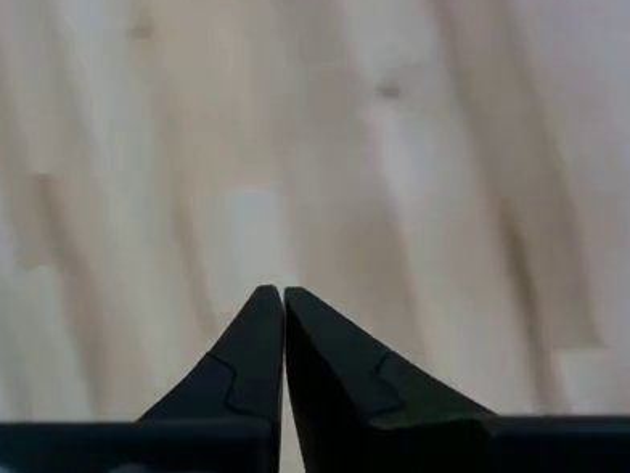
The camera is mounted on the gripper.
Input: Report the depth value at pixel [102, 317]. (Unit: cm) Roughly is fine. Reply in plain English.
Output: Pixel [102, 317] appears at a camera distance of 26 centimetres.
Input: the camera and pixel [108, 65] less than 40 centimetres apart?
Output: yes
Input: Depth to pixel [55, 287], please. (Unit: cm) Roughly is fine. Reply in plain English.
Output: The estimated depth of pixel [55, 287] from the camera is 26 centimetres.
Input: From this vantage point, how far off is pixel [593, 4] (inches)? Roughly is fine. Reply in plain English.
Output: From where the picture was taken, pixel [593, 4] is about 7 inches away.
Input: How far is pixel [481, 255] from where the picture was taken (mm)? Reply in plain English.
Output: Seen from the camera, pixel [481, 255] lies at a depth of 205 millimetres.
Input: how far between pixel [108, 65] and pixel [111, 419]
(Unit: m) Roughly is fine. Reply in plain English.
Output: The Euclidean distance from pixel [108, 65] to pixel [111, 419] measures 0.18 metres.
